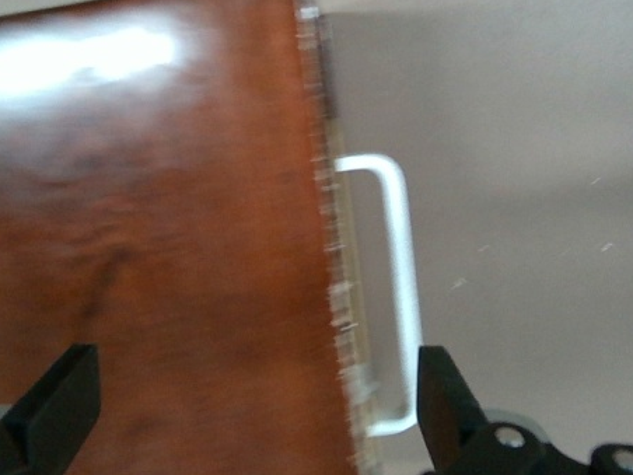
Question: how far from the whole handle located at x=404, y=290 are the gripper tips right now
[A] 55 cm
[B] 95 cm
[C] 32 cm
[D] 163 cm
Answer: [C]

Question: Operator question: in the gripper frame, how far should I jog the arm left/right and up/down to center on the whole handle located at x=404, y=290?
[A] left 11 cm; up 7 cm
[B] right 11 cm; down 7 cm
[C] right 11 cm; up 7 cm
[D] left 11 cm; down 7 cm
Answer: [B]

